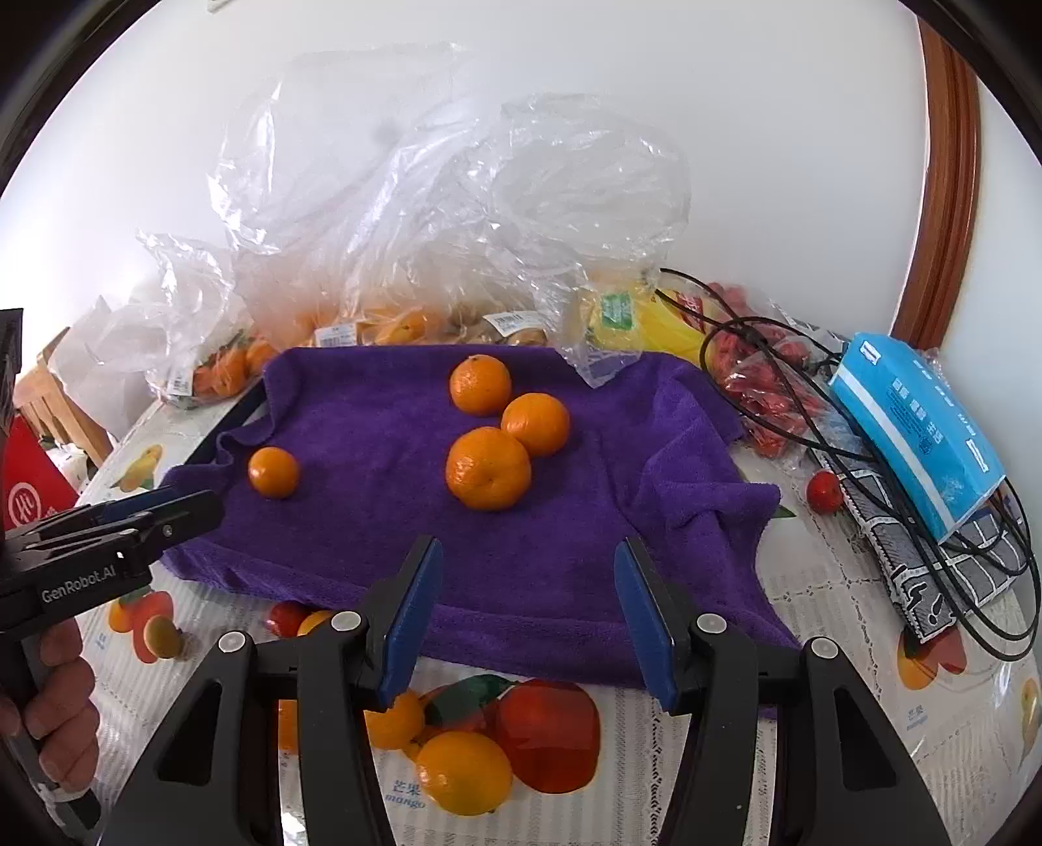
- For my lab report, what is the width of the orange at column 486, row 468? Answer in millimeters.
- Roughly 43mm.
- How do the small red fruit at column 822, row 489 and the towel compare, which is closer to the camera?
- The small red fruit is nearer.
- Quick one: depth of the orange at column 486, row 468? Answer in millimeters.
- It's 196mm away.
